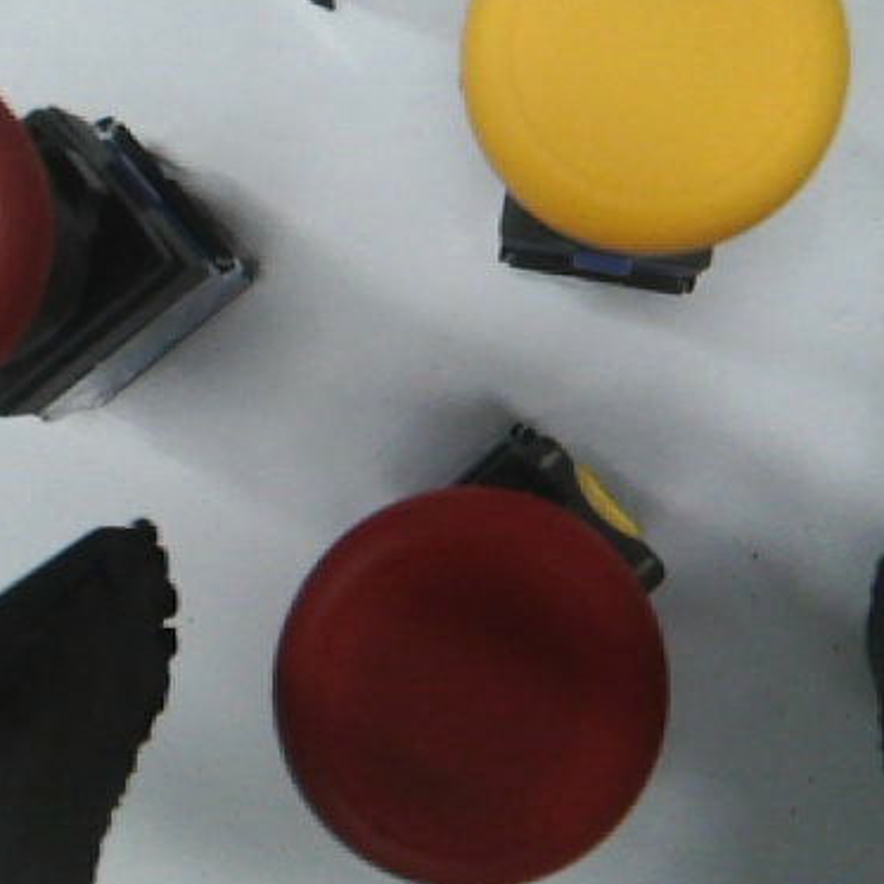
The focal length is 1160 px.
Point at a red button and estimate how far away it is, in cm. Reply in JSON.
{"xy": [472, 655], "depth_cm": 11.3}
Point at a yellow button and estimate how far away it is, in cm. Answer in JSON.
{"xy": [657, 50], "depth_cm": 11.2}
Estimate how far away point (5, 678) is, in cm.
8.3
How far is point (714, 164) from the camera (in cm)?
11.2
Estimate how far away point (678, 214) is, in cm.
11.2
